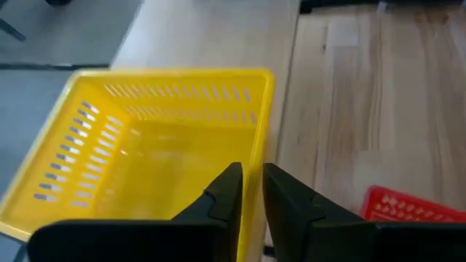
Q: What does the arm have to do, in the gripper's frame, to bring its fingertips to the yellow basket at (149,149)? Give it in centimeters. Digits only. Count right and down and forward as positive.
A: [-8.0, 2.3, 8.0]
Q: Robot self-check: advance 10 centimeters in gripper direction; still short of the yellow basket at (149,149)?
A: no
